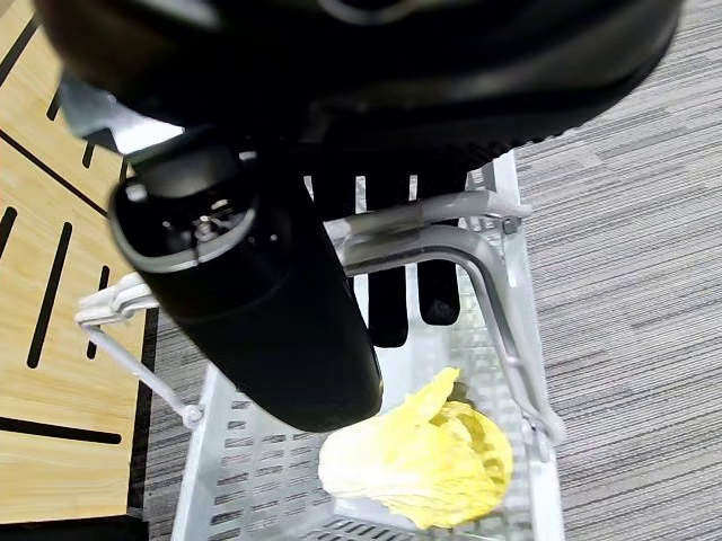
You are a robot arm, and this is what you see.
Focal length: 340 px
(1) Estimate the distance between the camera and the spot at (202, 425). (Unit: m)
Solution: 0.255 m.
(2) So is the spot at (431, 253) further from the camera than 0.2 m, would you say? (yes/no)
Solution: No.
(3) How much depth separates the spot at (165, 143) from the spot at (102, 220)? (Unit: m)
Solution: 0.698 m.
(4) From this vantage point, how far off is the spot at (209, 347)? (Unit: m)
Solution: 0.065 m.
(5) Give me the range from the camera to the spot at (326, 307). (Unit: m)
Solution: 0.068 m.
